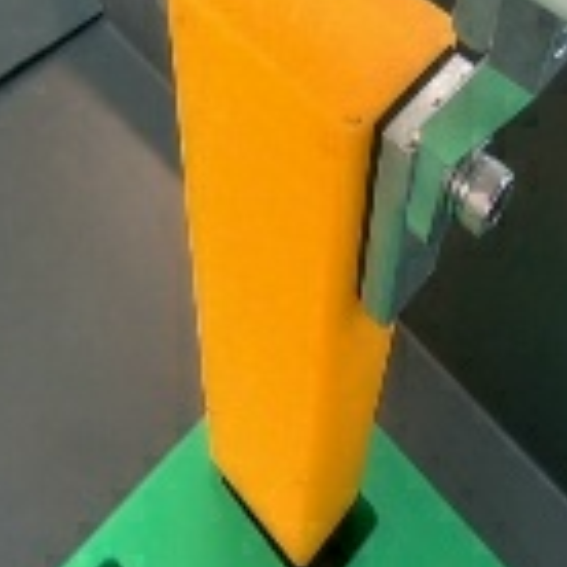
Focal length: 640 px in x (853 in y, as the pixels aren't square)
Query: how far away is the point at [277, 347] from the camera in this shot
Report lengths in centimeters.
Result: 15.4
Query: how far away is the point at [14, 269] from the camera in this shot
Report lengths in centimeters.
Result: 34.8
Query: how far away is the point at [186, 445] from the camera in this shot
Report lengths in centimeters.
Result: 24.9
Query: how far away is the point at [84, 244] from the camera in this shot
Report lengths in centimeters.
Result: 35.7
Query: how far away is the point at [112, 112] from the camera in this shot
Report lengths in centimeters.
Result: 40.6
